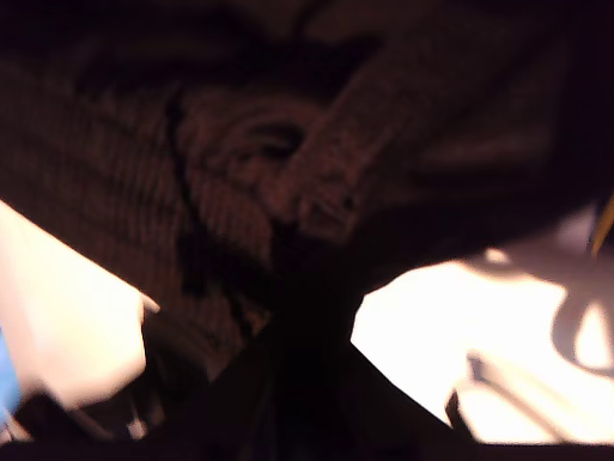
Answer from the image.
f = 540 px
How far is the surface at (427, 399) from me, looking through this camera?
284 mm
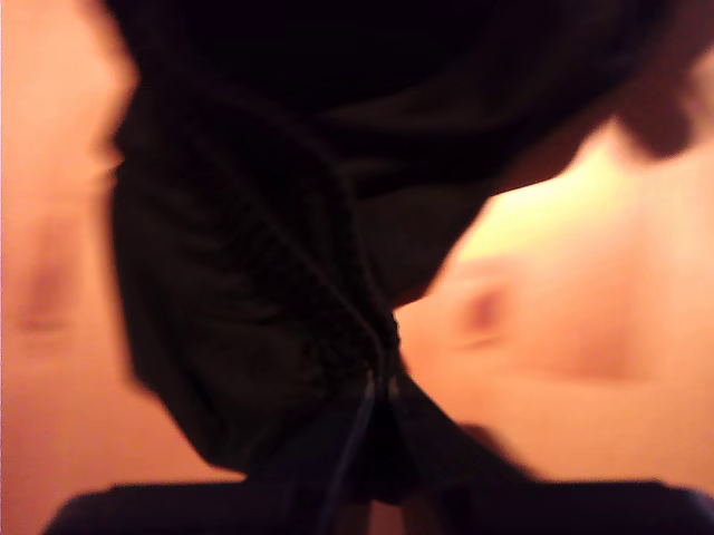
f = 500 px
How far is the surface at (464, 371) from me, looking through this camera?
193 mm
